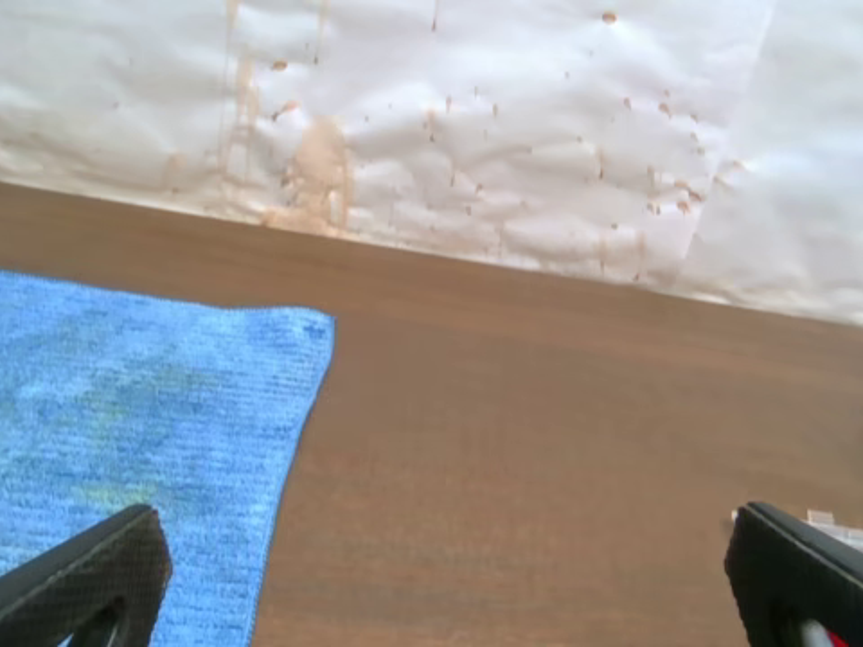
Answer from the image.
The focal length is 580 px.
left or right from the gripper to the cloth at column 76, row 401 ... left
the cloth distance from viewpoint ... 33.6 centimetres
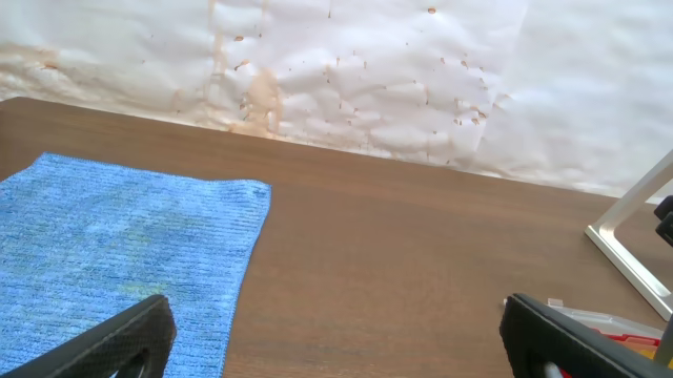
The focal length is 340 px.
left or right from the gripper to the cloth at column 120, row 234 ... left
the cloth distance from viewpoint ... 33.6 centimetres
